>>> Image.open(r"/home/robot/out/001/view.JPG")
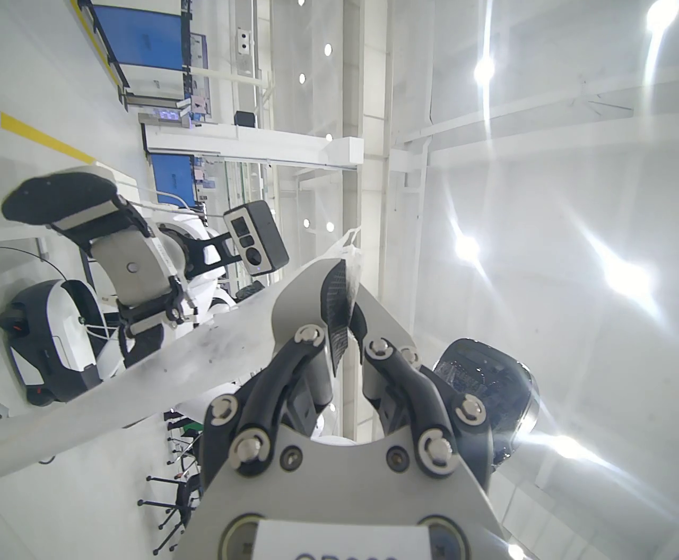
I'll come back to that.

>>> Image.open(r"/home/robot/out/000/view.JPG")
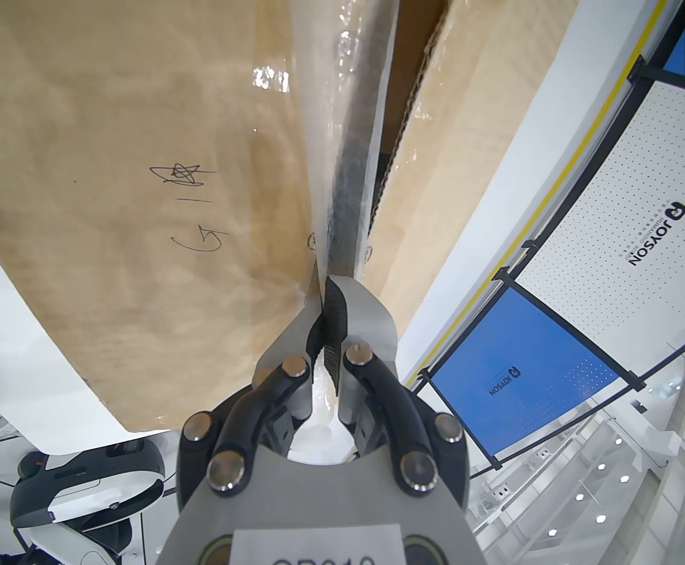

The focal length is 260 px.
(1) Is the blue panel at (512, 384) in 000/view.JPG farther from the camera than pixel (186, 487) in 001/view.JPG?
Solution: No
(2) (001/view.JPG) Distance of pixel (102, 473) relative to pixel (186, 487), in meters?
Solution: 1.25
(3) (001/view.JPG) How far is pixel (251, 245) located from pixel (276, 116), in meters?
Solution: 7.05
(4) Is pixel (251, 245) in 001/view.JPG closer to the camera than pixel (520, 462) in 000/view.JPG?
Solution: Yes
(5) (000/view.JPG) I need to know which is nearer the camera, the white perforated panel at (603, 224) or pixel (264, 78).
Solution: pixel (264, 78)
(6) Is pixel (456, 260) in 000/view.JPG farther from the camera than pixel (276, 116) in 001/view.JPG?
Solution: No
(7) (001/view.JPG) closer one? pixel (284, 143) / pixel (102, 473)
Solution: pixel (102, 473)
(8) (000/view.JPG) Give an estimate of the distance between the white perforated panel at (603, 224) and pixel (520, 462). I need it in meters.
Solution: 5.25
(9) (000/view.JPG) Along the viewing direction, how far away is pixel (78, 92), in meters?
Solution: 0.06
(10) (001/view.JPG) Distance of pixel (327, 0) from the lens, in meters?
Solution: 4.64
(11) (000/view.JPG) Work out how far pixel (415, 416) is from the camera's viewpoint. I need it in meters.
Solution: 0.07
